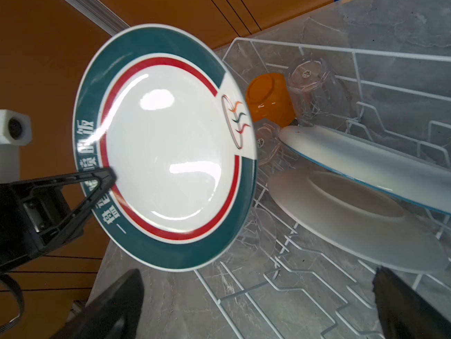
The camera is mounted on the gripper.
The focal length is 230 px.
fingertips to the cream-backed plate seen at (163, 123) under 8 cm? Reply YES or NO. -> NO
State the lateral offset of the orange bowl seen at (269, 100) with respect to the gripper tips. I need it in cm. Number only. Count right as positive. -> 2.4
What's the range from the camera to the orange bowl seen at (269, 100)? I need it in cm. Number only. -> 39.5
